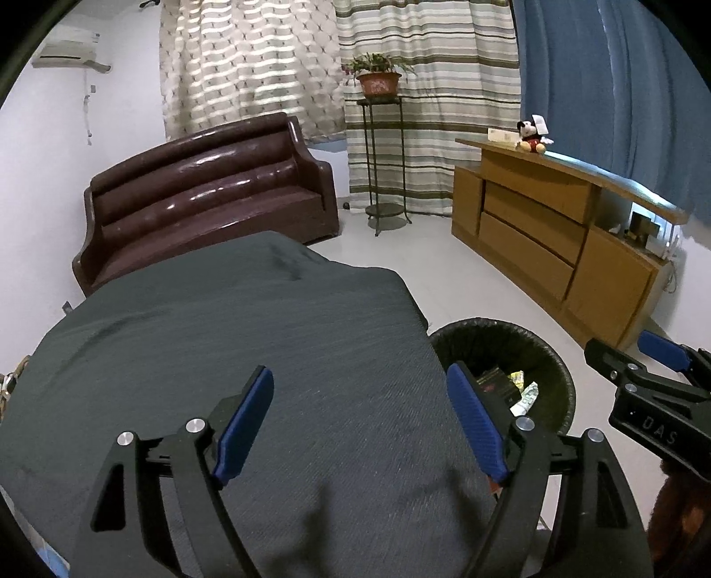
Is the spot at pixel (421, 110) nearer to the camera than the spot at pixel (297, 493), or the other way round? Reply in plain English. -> That would be the spot at pixel (297, 493).
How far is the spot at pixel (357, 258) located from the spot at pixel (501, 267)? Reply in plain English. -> Somewhere around 3 ft.
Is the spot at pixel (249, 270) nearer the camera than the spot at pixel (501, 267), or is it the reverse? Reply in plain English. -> The spot at pixel (249, 270), I think.
